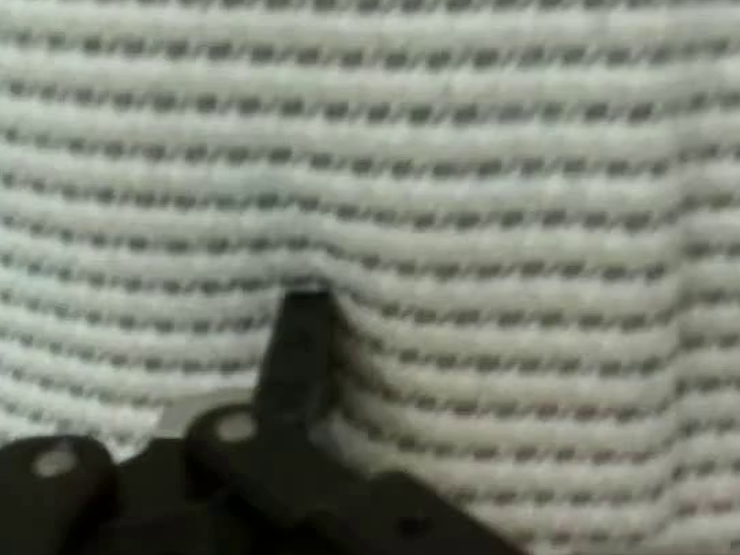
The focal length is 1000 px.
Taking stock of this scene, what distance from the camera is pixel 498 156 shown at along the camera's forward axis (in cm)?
14.0

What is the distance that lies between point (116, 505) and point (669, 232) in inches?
3.32

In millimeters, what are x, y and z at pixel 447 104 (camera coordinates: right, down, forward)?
(11, -24, 139)

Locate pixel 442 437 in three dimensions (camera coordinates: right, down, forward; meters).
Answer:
(0.011, 0.025, 0.158)

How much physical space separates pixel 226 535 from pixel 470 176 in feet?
0.195

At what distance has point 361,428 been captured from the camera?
0.530 feet

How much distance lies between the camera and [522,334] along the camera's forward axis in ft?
0.492

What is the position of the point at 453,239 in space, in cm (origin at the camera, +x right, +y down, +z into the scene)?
(1.2, -0.6, 14.6)

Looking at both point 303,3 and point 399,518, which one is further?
point 303,3

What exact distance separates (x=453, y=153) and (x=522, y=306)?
0.084ft

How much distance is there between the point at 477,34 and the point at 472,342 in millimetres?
46

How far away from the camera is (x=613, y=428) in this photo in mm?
155

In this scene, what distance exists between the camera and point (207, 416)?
118 mm

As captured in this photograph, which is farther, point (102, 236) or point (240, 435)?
point (102, 236)

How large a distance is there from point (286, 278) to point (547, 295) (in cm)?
4.0

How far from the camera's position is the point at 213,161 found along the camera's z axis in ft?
0.489

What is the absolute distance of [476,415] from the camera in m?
0.155

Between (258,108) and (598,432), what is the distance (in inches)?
2.82

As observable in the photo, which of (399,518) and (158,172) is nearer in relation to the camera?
(399,518)

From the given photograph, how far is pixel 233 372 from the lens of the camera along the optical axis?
16.3cm

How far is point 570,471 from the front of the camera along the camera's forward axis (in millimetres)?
157
